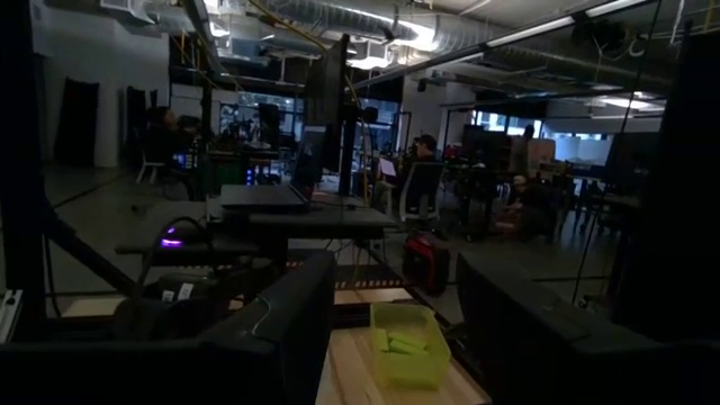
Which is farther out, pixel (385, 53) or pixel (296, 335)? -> Pixel (385, 53)
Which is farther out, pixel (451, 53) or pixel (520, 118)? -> Pixel (520, 118)
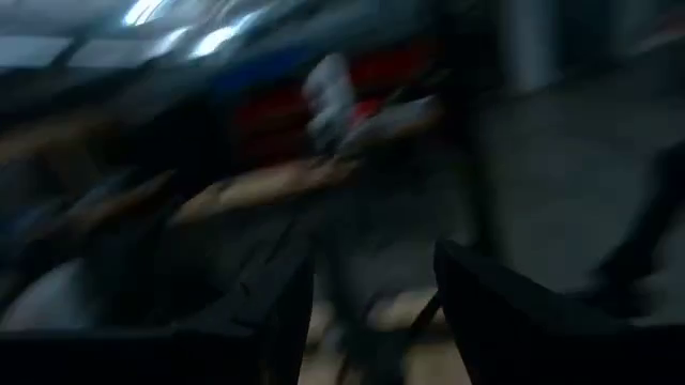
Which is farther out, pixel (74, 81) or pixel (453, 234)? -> Pixel (74, 81)
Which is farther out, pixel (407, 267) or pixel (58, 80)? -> Pixel (58, 80)
